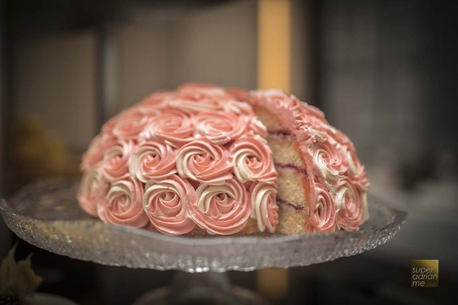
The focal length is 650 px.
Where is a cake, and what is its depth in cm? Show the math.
Pixel: (222, 165)
Edges: (83, 159), (364, 171)
Apparent size = √((364 − 83)² + (171 − 159)²) = 281 px
True size ≈ 23.0 cm
Depth = focal length × true size ÷ apparent size = 650 × 23.0 ÷ 281 = 53.2 cm
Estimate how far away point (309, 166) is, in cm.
51.5
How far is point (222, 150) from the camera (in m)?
0.522
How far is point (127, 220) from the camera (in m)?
0.520
